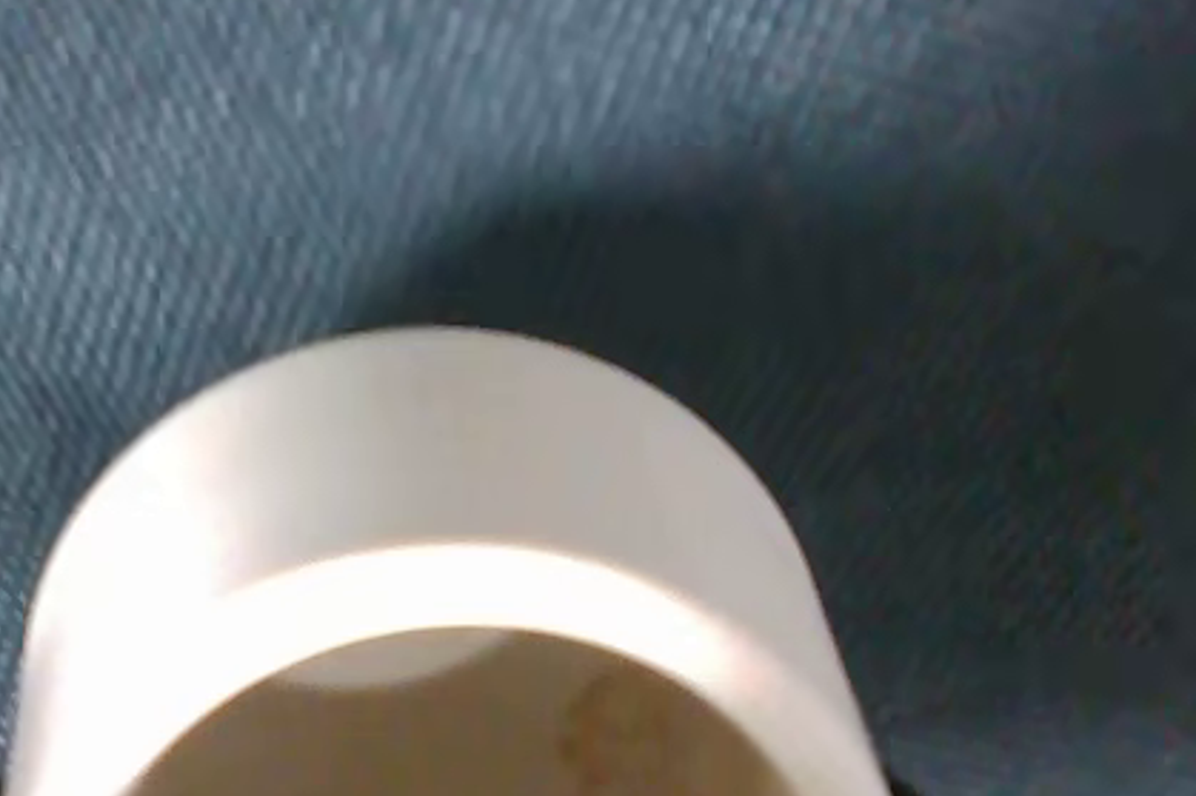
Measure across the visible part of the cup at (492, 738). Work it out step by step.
Physical size ≈ 4.4 cm
Edges: (15, 738), (869, 738)
Size in the image = 869 - 15 = 854 px
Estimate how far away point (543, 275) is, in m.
0.145
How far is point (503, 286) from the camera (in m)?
0.145
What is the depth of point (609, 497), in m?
0.088
